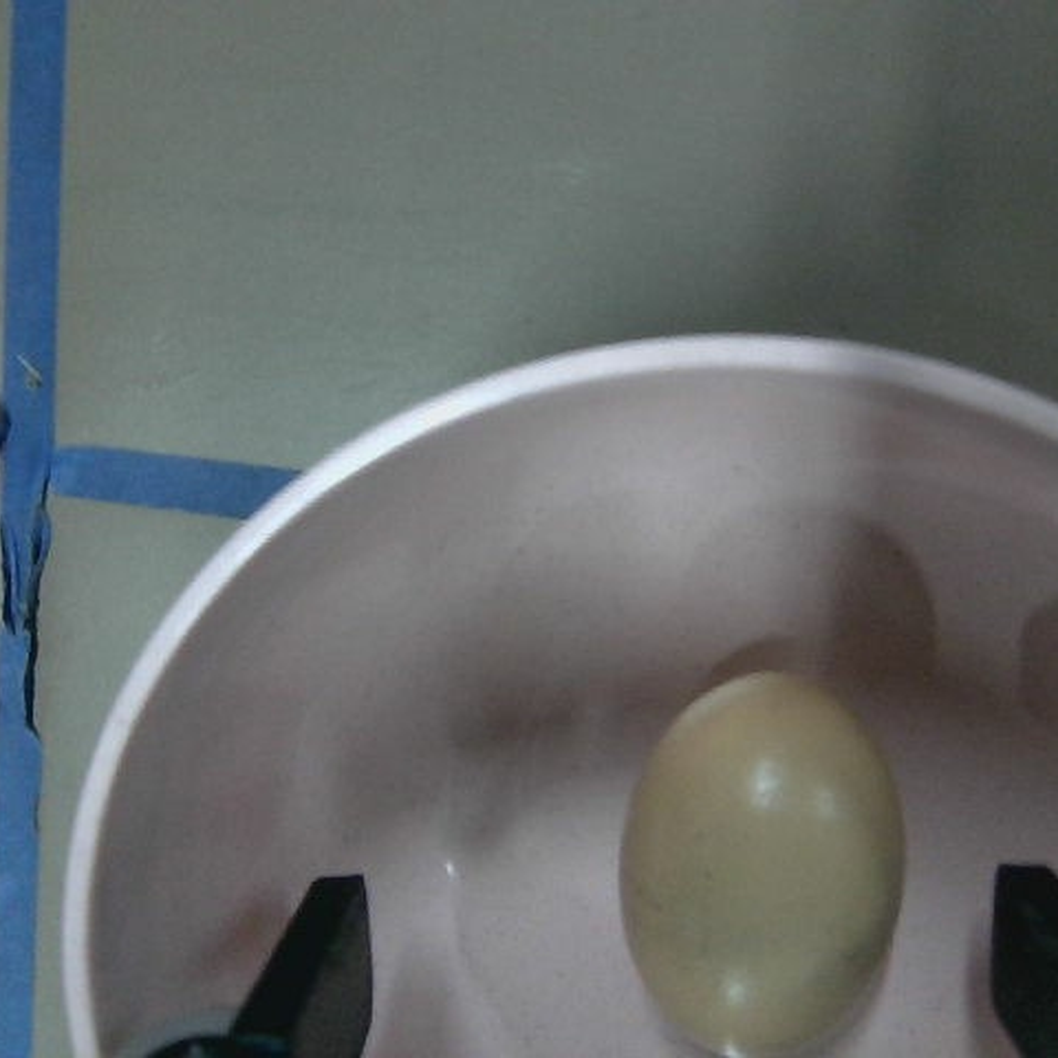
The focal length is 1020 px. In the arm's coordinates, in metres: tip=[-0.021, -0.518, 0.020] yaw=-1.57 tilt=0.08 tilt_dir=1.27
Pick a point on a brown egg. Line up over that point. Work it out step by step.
Brown egg: at (768, 858)
Spot straight below the gripper: (673, 899)
Error right in the image ≈ 0.014 m
Error up in the image ≈ 0.013 m
Image right, in the arm's axes = (cos(yaw), sin(yaw)) = (cos(-1.57), sin(-1.57)) = (0.001, -1.000)
Image up, in the arm's axes = (-sin(yaw), cos(yaw)) = (1.000, 0.001)
Move = error right × image right + error up × image up = 0.014 × (0.001, -1.000) + 0.013 × (1.000, 0.001) = (0.013, -0.014) m
Target = tip + move = (-0.021, -0.518) + (0.013, -0.014) = (-0.008, -0.532) m
Distance to move = √(0.013² + (-0.014)²) = 0.019 m
Lined up before moving (within 0.02 m)? 0.019 < 0.02, so yes
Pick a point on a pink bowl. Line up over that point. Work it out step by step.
Pink bowl: at (214, 640)
Spot straight below the gripper: (673, 899)
Error right in the image ≈ -0.052 m
Error up in the image ≈ 0.050 m
Image right, in the arm's axes = (cos(yaw), sin(yaw)) = (cos(-1.57), sin(-1.57)) = (0.001, -1.000)
Image up, in the arm's axes = (-sin(yaw), cos(yaw)) = (1.000, 0.001)
Move = error right × image right + error up × image up = -0.052 × (0.001, -1.000) + 0.050 × (1.000, 0.001) = (0.050, 0.052) m
Target = tip + move = (-0.021, -0.518) + (0.050, 0.052) = (0.029, -0.466) m
Distance to move = √(0.050² + 0.052²) = 0.072 m
Lined up before moving (within 0.02 m)? 0.072 ≥ 0.02, so no
